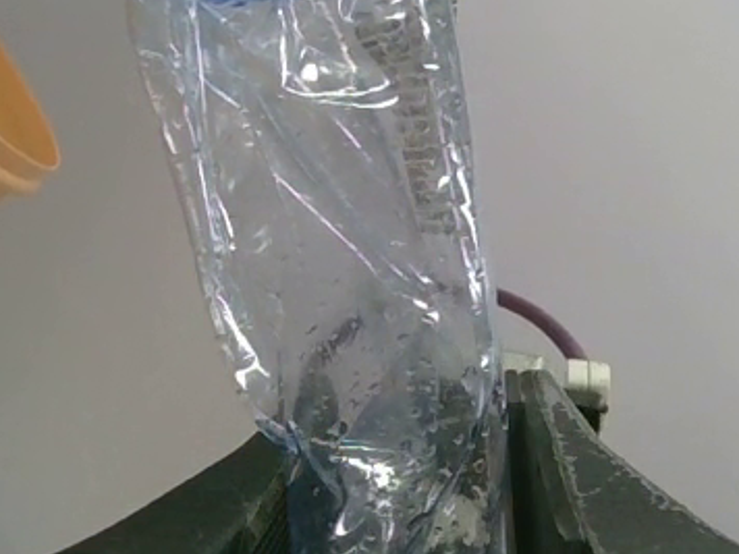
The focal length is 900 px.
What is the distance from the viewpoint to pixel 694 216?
75.8 centimetres

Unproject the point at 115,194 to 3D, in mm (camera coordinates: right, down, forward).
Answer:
(-216, -72, 800)

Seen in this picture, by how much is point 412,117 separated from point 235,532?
58 mm

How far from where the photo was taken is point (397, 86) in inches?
4.60

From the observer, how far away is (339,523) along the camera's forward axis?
0.377 ft

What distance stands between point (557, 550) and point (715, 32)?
80.3 cm

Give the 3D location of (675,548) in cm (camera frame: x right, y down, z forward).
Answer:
(2.6, 2.3, 7.4)

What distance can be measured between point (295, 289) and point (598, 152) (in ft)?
2.285

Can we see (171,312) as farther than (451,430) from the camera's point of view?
Yes

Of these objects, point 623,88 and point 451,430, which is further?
point 623,88

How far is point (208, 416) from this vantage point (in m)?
0.770

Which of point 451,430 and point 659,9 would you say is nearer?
point 451,430

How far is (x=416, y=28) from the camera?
4.58 inches

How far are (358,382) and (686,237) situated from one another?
69.8 cm

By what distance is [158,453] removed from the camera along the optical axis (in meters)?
0.768

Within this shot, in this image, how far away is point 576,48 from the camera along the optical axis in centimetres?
78.6

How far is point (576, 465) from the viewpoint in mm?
98

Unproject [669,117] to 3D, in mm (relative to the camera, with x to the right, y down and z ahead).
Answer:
(269, -143, 771)

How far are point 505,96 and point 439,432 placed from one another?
27.54 inches

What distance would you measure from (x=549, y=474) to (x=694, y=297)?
704mm

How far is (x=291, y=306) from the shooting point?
0.389ft
